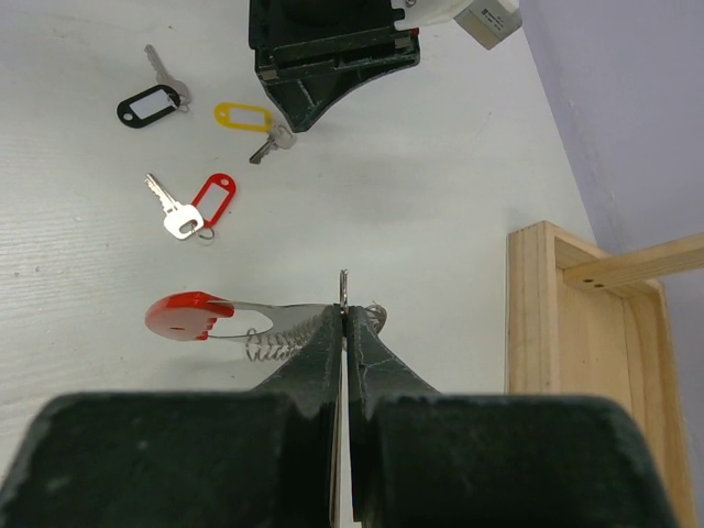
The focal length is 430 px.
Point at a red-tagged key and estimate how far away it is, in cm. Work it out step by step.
Position in the image: (216, 195)
Endpoints: (200, 189), (226, 208)
Size in pixels = √((226 − 200)² + (208 − 189)²) = 32 px
Real size ≈ 2.3 cm
Distance = focal length × real size / size in pixels = 430 × 2.3 / 32 = 30.9 cm
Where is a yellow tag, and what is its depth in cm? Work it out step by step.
Position in the image: (223, 112)
Endpoints: (213, 112), (272, 121)
Size in pixels = √((272 − 213)² + (121 − 112)²) = 60 px
Real size ≈ 4.8 cm
Distance = focal length × real size / size in pixels = 430 × 4.8 / 60 = 34.4 cm
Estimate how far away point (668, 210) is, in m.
0.541
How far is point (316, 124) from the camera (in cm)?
39.1
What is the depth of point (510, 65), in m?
0.595
